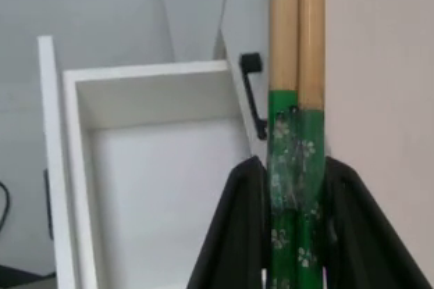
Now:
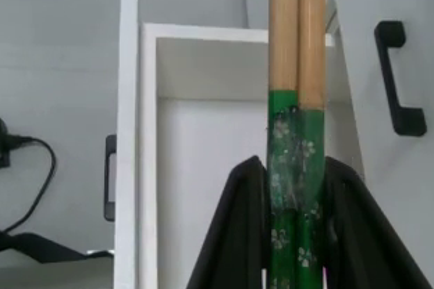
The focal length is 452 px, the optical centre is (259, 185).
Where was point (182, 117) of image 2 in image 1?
[113, 144]
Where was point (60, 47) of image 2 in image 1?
[0, 91]
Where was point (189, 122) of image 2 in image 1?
[120, 149]
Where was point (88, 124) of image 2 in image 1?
[35, 159]
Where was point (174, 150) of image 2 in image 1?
[108, 174]
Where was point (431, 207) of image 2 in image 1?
hidden
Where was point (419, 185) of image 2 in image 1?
hidden
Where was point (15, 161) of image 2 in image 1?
out of view
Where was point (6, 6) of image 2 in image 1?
out of view
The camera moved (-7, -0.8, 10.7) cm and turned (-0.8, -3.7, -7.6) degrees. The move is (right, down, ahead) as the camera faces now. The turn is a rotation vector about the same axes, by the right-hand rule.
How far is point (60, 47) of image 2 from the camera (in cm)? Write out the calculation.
Same point in image 1: (0, 91)
Lens distortion: small
Corrected for the turn = (0, 91) rotated by (0.8, 3.7, 7.6) degrees = (51, 57)
Shift in y = 57 - 47 = 10 px
Pixels from centre = 57 - 185 = -128 px
Depth = (focal length * move down - pixels from centre * move ahead) / shift = (452 * (-0.8) - (-128) * 10.7) / 10 = (-361.6 - (-1369.6)) / 10 = 1008 / 10 = 100.8 cm
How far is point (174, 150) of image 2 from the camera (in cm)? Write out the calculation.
Same point in image 1: (108, 174)
Lens distortion: small
Corrected for the turn = (108, 174) rotated by (0.8, 3.7, 7.6) degrees = (143, 150)
Shift in x = 143 - 174 = -31 px
Pixels from centre = 143 - 259 = -116 px
Depth = (focal length * move right - pixels from centre * move ahead) / shift = (452 * (-7) - (-116) * 10.7) / (-31) = (-3164 - (-1241.2)) / (-31) = -1922.8 / (-31) = 62.0 cm
